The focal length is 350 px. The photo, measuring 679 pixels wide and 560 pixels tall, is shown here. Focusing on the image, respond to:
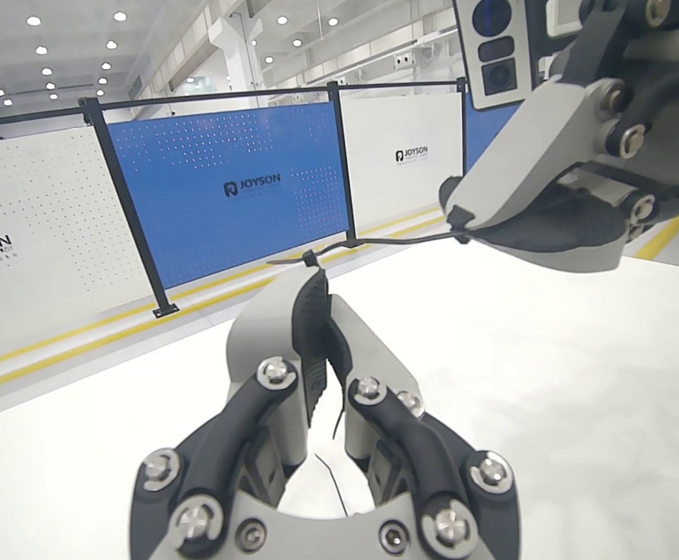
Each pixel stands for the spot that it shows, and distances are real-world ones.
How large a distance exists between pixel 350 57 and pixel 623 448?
255.17 inches

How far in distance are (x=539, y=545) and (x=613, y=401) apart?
14.9 cm

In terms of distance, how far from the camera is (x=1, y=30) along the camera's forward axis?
381.5 cm

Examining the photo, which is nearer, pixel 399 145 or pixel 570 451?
pixel 570 451

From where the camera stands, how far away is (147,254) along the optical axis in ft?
6.062

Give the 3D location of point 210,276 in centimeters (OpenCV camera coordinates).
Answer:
(-88.6, -2.6, 231.6)

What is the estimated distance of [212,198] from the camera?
6.509 ft

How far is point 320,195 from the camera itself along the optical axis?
242.0 centimetres

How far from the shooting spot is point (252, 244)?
2238 mm

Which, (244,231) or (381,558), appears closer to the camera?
(381,558)

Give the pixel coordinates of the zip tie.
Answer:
(399,244)

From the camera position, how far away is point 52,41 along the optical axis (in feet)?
14.411

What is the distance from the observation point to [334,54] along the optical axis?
5.639m

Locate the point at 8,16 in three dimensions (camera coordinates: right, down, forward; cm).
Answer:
(-397.2, -320.1, 367.1)

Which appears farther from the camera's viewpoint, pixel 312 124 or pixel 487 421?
pixel 312 124

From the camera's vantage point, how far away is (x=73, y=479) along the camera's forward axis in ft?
0.833

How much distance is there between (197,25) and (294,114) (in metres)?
4.508

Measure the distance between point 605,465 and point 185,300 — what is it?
222.7cm
